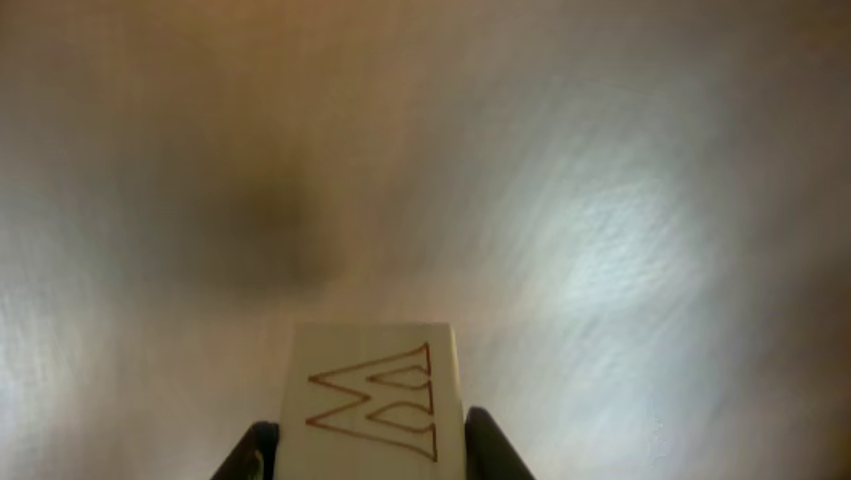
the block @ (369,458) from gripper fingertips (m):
0.018
